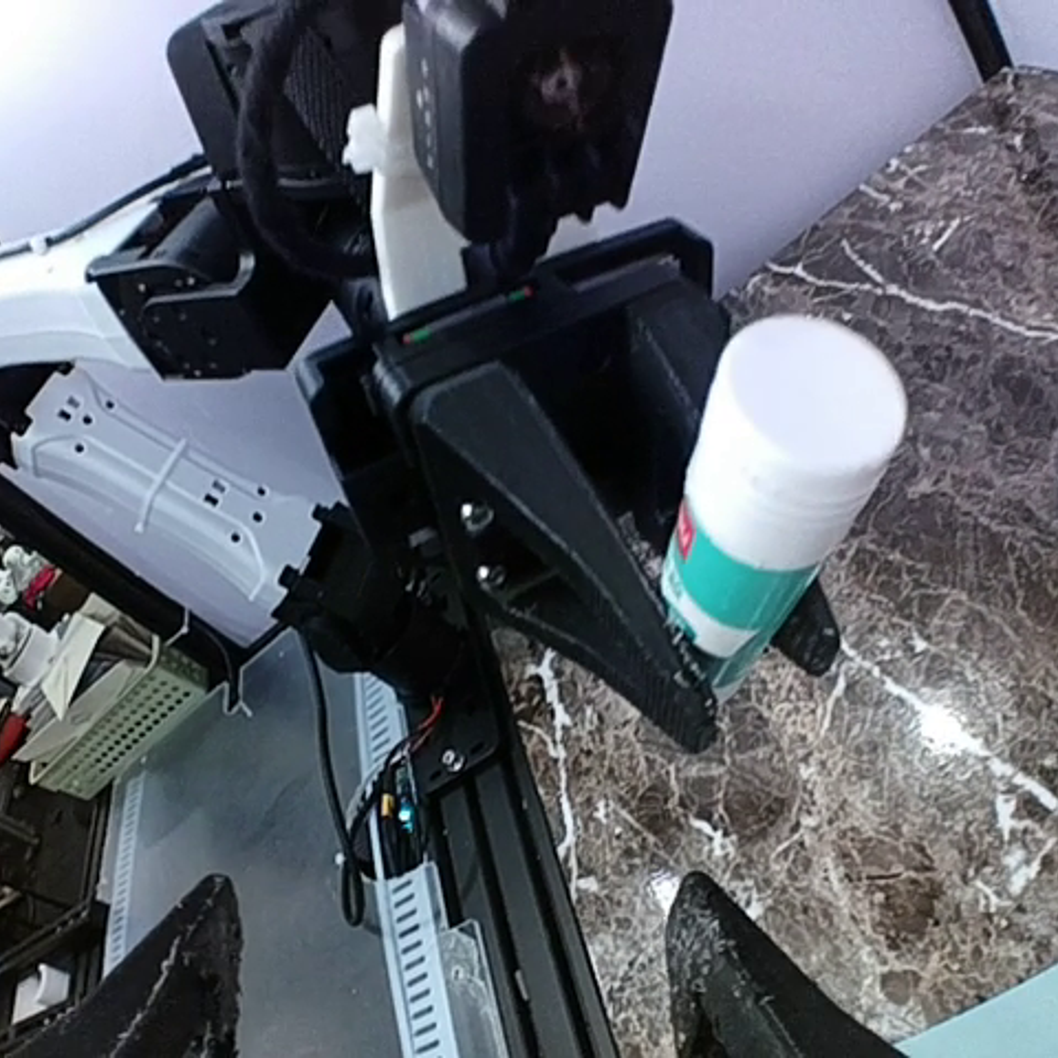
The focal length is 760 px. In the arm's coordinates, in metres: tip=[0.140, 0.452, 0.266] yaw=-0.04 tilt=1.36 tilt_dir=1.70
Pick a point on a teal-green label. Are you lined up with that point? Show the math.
Teal-green label: pixel (743, 596)
Going straight down, the gripper lands at: (850, 1039)
Error right in the image ≈ 0.049 m, ignoring height (the point only appears left of the landing spot because of the viewpoint)
Error up in the image ≈ 0.032 m
Image right, in the arm's axes = (cos(yaw), sin(yaw)) = (cos(-0.04), sin(-0.04)) = (0.999, -0.040)
Image up, in the arm's axes = (-sin(yaw), cos(yaw)) = (0.040, 0.999)
Move = error right × image right + error up × image up = 0.049 × (0.999, -0.040) + 0.032 × (0.040, 0.999) = (0.050, 0.030) m
Target = tip + move = (0.140, 0.452) + (0.050, 0.030) = (0.190, 0.482) m
Distance to move = √(0.050² + 0.030²) = 0.058 m
Lined up (within 0.02 m)? 0.058 ≥ 0.02, so no
